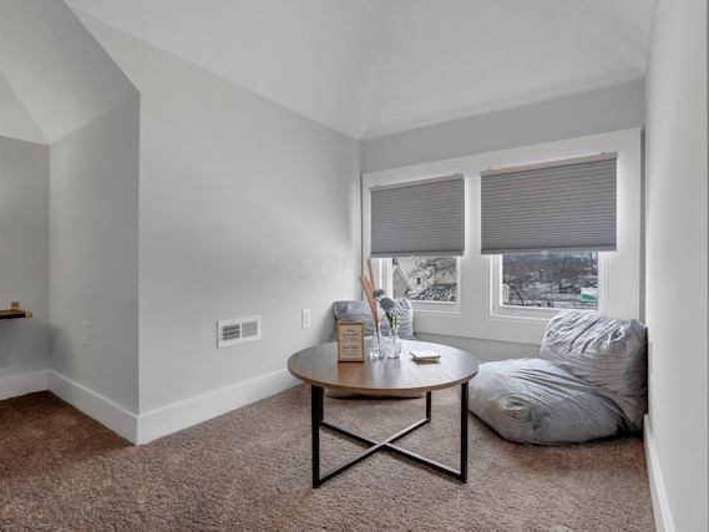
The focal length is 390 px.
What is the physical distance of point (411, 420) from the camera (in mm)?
2438

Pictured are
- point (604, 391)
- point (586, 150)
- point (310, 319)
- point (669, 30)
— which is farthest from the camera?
point (310, 319)

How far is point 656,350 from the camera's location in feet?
5.96

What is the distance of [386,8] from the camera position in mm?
2730

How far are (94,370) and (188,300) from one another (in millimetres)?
826

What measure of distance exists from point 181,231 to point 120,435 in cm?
123

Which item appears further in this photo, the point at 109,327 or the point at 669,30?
the point at 109,327

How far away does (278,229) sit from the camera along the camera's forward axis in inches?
117

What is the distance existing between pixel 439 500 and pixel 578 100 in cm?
269

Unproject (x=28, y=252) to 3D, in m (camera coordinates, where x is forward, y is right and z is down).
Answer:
(2.94, -2.45, -0.10)

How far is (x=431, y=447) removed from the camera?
208 centimetres

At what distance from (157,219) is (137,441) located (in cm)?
123

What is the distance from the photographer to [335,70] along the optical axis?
3.01m

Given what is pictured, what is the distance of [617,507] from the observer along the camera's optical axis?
1.59 meters

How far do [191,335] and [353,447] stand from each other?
1.18m

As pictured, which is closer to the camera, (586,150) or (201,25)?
(201,25)

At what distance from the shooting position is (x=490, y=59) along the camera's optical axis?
2.79m

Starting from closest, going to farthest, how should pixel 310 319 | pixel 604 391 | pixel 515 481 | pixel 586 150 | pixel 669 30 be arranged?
pixel 669 30 < pixel 515 481 < pixel 604 391 < pixel 586 150 < pixel 310 319

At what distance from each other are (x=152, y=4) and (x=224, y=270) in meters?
1.51

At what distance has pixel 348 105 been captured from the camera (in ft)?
11.0

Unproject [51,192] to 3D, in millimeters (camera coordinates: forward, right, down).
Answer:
(3003, -2323, -564)

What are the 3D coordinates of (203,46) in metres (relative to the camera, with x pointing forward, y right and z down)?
(2.35, -0.90, -1.31)
